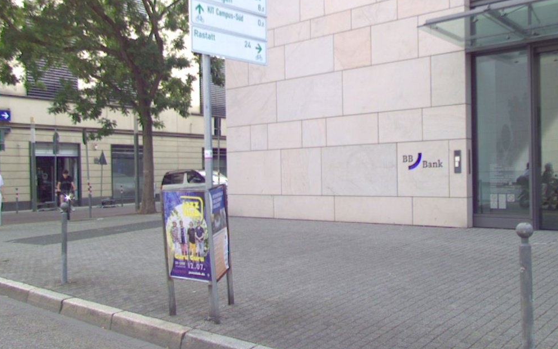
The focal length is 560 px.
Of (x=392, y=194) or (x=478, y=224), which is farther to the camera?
(x=392, y=194)

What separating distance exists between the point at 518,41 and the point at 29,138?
83.0ft

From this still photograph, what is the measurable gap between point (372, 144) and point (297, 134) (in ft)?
6.98

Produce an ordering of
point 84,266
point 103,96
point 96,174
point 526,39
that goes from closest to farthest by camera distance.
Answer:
point 84,266
point 526,39
point 103,96
point 96,174

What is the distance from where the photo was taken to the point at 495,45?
33.8 ft

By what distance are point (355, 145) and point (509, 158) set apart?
18276mm

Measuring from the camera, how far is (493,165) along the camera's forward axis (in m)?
10.6

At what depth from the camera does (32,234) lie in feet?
42.5

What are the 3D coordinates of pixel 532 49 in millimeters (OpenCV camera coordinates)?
(4607, -2211, 10147)

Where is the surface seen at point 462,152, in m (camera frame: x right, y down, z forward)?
(3.54, -0.41, 10.75)

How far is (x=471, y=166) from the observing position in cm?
1079

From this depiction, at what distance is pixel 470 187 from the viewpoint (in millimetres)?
10741

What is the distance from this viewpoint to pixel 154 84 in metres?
20.0

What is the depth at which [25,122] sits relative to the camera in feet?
93.8

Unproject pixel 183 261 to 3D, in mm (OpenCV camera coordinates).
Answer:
(-1437, 1275, 8391)

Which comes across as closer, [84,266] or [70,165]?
[84,266]

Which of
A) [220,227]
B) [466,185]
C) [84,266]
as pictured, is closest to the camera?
[220,227]

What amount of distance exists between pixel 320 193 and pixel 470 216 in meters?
3.61

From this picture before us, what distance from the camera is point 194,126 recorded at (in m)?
38.2

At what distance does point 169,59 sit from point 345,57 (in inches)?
312

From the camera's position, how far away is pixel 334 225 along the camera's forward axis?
12.0 meters

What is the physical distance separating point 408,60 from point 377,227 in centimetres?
341

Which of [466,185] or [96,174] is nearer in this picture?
[466,185]
